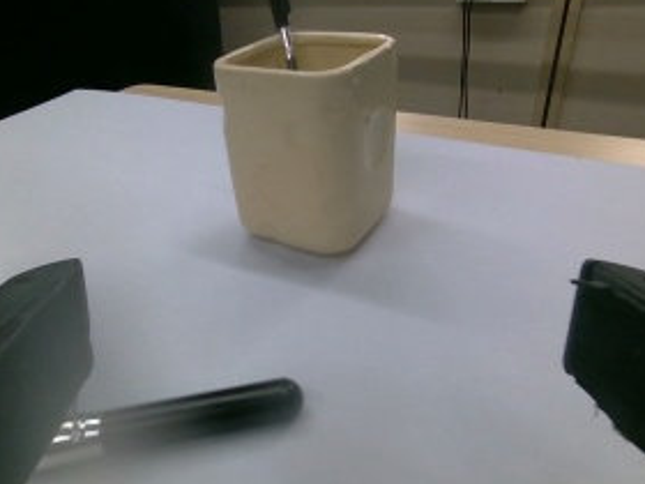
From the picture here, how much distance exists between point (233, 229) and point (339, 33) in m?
0.137

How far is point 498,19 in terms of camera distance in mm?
1348

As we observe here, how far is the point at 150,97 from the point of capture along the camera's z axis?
0.577 meters

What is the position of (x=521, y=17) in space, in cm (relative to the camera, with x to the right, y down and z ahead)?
(50.9, -57.8, 132.8)

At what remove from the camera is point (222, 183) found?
0.385 m

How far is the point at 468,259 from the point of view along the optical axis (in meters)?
0.287

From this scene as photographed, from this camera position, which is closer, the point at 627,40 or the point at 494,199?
the point at 494,199

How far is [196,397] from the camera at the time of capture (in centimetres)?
19.7

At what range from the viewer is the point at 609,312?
3.21 inches

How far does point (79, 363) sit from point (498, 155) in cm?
37.0

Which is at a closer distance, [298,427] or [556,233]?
[298,427]

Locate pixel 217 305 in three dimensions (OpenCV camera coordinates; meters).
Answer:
(-0.056, 0.034, 0.265)

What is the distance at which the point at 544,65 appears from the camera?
137.0 centimetres

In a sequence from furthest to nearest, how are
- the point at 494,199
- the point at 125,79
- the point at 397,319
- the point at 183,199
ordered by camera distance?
the point at 125,79 → the point at 183,199 → the point at 494,199 → the point at 397,319

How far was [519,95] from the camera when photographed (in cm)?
143.3

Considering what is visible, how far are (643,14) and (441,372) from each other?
135.3 centimetres

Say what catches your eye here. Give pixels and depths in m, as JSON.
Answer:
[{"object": "makeup brush", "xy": [187, 413], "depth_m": 0.192}]

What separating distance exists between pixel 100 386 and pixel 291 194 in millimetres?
135
